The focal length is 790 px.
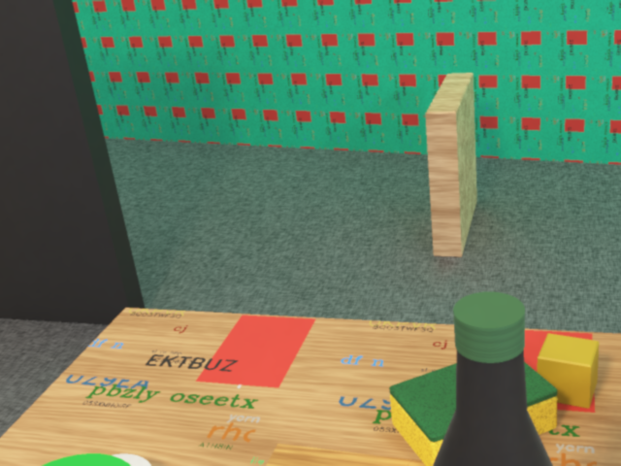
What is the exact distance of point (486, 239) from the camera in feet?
7.888

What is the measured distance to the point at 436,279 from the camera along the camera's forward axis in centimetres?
221.5

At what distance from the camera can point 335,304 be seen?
215.5cm

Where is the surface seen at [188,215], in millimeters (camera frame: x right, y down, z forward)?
(-437, -64, 2861)

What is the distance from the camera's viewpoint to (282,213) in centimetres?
277.7

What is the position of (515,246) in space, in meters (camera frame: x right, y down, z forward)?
(0.616, 0.039, 2.340)

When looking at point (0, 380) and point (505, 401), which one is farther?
point (0, 380)

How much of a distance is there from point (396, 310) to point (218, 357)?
4.522 ft

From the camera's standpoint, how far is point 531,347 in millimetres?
702

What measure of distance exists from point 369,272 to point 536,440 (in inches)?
76.84

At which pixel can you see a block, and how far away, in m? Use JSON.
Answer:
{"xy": [570, 368], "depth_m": 0.607}

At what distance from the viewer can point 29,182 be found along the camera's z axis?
6.762 ft

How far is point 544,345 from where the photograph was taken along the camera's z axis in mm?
630

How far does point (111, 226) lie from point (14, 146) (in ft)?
1.019

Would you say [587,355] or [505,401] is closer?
[505,401]

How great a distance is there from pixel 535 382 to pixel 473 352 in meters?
0.295

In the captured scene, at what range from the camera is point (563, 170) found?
283.7 centimetres
